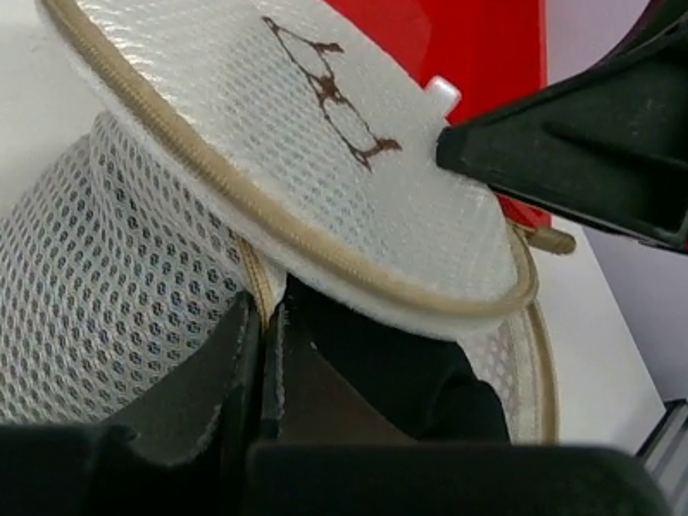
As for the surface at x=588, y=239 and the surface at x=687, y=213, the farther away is the surface at x=588, y=239.
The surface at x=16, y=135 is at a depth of 0.294 m.
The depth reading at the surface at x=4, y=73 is 0.301 m.
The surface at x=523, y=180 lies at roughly 0.220 m from the camera.
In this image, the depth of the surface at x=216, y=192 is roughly 0.113 m.
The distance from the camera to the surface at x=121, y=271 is 0.143 m.
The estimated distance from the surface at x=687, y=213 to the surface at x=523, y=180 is 0.050 m.
